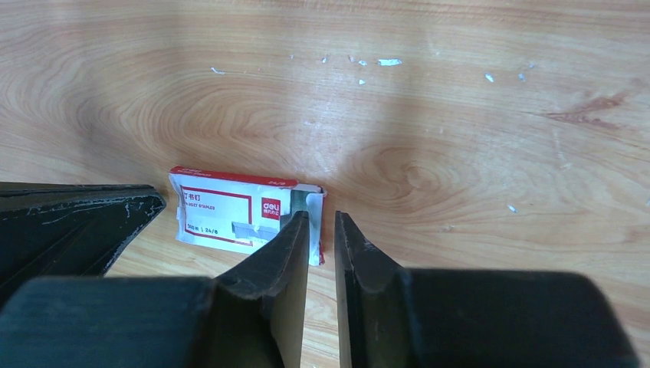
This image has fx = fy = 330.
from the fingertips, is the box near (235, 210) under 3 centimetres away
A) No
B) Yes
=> A)
